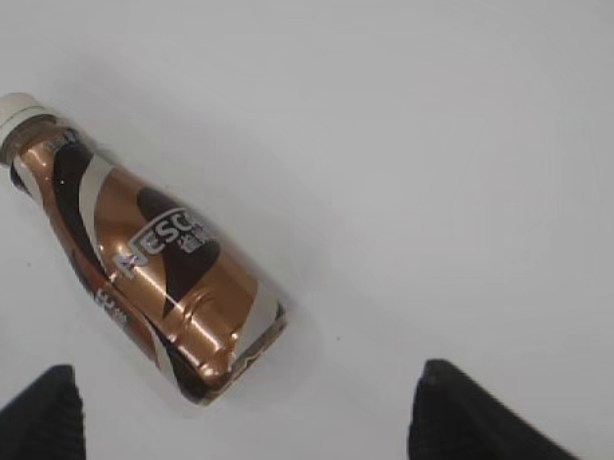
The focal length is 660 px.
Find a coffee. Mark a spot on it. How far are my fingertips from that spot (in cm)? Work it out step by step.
Where the fingertips would meet: at (243, 382), depth: about 12.1 cm
Coffee: at (146, 263), depth: about 26.7 cm
Forward = object depth - fingertip depth = 26.7 - 12.1 = 14.6 cm
Right of the fingertips: about -4.1 cm
Down from the fingertips: about -1.8 cm
Straight-line distance = sqrt(forward^2 + right^2 + down^2) = sqrt(14.6^2 + (-4.1)^2 + (-1.8)^2) = 15.3 cm
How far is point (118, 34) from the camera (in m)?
0.337
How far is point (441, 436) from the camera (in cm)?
10.2
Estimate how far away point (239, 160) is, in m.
0.325
